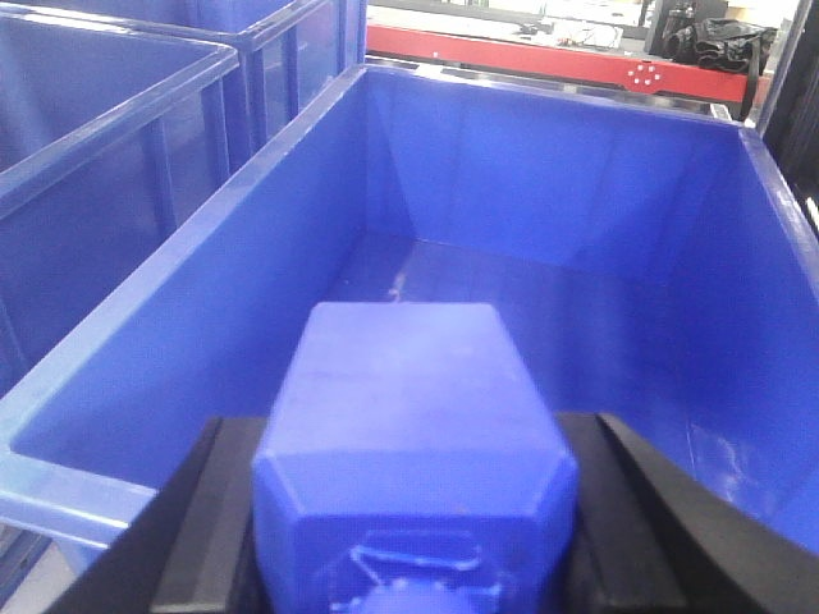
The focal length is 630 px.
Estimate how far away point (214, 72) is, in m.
0.559
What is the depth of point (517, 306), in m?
0.569
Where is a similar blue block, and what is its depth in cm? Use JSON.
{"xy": [403, 398], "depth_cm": 8.7}
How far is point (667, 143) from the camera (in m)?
0.536
